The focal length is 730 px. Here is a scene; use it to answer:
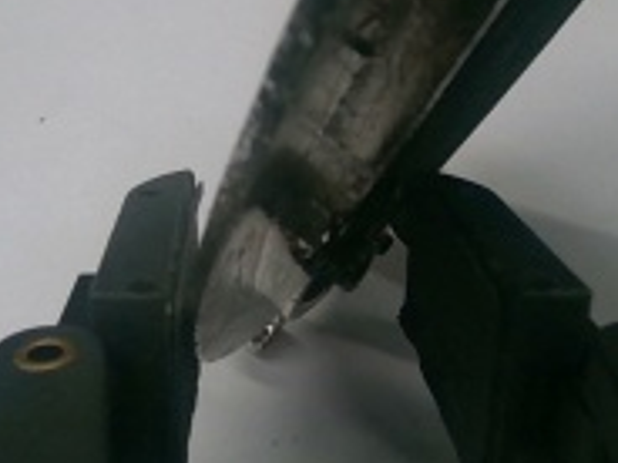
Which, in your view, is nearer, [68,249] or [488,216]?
[488,216]

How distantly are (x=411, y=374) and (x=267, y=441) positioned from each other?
0.107 feet

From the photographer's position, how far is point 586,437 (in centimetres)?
7.5

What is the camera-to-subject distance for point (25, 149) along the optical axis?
200mm

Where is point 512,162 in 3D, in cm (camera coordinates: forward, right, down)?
(19.1, 5.1, -1.8)

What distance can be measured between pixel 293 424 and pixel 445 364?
6.5 centimetres

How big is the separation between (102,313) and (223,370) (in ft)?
0.280

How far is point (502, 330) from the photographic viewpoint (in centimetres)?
7.6

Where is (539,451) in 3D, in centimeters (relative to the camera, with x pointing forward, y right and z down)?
(8.1, 2.4, 2.3)

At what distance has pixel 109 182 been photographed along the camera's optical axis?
191 millimetres

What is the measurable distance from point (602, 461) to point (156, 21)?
20.3 centimetres

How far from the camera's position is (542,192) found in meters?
0.184

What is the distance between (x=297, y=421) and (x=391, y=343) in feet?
0.086

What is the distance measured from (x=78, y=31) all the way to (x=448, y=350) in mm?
192

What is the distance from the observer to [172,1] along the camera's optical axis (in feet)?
0.799

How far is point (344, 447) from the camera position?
14.4 centimetres

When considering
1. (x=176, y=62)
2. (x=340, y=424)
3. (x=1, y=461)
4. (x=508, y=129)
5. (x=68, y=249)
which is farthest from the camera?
(x=176, y=62)

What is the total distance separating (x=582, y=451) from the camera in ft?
0.249

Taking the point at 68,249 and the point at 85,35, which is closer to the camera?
the point at 68,249

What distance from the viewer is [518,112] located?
0.662 ft

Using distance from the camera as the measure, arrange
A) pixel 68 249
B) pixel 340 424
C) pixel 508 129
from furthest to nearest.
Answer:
pixel 508 129 > pixel 68 249 > pixel 340 424

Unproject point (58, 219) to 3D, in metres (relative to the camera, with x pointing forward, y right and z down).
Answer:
(0.183, -0.065, -0.003)

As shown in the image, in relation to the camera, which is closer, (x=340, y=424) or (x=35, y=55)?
(x=340, y=424)
